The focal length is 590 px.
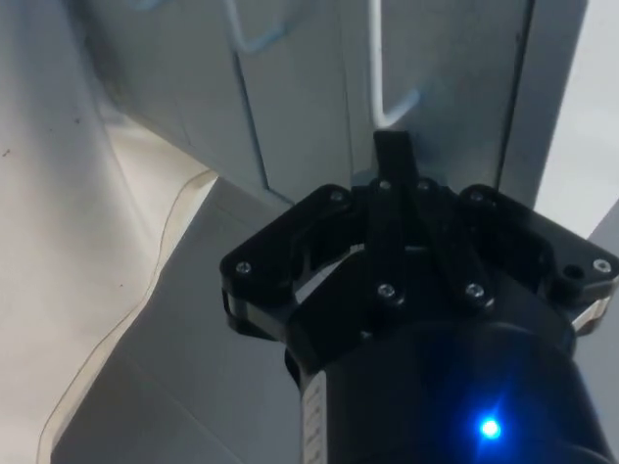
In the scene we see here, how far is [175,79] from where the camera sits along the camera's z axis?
37.5cm

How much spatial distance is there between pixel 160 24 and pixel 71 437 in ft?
4.11

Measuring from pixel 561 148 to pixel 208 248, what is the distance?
125.9 cm

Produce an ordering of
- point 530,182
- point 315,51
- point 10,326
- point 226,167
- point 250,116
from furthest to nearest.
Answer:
point 10,326 > point 226,167 > point 250,116 > point 315,51 > point 530,182

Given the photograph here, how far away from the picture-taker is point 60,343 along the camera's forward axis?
1.782ft

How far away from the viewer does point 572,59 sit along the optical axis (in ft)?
0.58

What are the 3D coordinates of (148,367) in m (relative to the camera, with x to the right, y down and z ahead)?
(-0.365, 0.308, 1.352)

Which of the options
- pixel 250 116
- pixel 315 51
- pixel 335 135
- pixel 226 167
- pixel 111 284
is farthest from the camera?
pixel 111 284

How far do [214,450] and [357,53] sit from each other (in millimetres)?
1129

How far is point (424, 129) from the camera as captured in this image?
0.780 feet

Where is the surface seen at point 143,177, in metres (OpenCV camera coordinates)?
(-0.145, -0.047, 0.522)

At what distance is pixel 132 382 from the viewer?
1352 millimetres

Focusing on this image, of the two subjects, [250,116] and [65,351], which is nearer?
[250,116]

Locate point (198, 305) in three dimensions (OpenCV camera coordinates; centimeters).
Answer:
(-25.6, 17.1, 137.2)

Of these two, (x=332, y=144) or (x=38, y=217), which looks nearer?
(x=332, y=144)

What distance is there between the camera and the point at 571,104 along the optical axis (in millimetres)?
195

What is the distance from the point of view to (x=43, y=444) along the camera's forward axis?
0.58 m

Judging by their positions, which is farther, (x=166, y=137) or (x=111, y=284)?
(x=111, y=284)

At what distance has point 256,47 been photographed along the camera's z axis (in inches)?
11.05

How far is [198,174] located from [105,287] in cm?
13.5

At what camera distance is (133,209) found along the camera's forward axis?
0.51 metres

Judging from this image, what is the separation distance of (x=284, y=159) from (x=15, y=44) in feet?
0.66

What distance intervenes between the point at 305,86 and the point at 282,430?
1.02m
